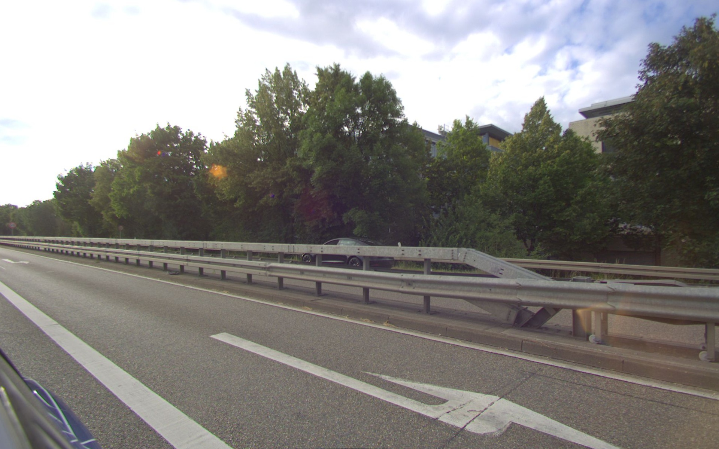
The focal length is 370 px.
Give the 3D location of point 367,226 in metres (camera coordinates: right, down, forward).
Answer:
(0.79, 0.21, 21.50)

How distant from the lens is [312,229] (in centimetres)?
2458

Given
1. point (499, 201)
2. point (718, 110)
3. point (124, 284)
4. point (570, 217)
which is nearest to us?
point (124, 284)

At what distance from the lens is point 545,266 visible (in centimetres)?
1348

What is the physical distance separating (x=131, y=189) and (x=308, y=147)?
33338mm

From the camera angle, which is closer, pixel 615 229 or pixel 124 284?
pixel 124 284

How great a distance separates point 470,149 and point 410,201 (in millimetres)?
10928

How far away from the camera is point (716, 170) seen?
12.8m

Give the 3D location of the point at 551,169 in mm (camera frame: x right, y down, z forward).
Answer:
(11864, -3135, 22406)

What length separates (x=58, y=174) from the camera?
60688mm

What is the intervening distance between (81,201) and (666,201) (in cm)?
6888

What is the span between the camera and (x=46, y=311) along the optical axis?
6.92 metres

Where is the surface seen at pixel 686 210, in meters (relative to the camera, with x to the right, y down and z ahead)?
(11.71, -0.45, 13.15)

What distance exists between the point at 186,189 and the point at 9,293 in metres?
31.5

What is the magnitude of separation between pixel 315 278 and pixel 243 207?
24.1 metres

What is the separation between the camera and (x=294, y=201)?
24.1 m

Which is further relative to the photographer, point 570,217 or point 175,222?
point 175,222

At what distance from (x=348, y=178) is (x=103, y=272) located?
484 inches

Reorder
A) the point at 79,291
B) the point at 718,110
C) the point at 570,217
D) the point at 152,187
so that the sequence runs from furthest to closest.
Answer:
the point at 152,187 → the point at 570,217 → the point at 718,110 → the point at 79,291

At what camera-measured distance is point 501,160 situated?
24808 millimetres

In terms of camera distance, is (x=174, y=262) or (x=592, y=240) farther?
(x=592, y=240)

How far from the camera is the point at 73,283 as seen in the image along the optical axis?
10.9 metres

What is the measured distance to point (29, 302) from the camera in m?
7.91
